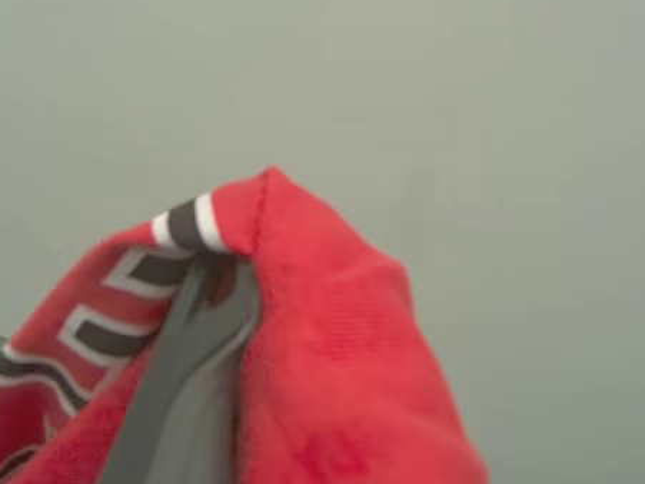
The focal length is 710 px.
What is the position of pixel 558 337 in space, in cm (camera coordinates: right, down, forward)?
(20.3, 8.1, 64.8)

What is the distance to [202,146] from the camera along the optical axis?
2.076ft

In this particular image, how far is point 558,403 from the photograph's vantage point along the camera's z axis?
0.676 m

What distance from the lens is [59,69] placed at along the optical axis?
0.625 m

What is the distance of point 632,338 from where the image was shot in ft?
2.083

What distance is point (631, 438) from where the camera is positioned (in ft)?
2.220

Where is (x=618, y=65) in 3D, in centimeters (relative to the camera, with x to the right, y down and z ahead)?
(22.2, -13.4, 54.0)

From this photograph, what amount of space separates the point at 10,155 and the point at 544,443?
1.919 ft

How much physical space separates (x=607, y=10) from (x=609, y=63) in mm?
40

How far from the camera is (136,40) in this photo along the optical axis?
0.598m

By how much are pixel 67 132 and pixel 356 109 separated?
0.283 metres

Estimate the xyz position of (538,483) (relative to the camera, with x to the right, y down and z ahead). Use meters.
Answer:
(0.202, 0.226, 0.719)

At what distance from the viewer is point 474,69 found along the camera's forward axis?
56.1cm

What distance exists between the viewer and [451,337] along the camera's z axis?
2.194 ft

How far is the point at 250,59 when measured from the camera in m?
0.588

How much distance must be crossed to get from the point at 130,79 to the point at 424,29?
10.41 inches
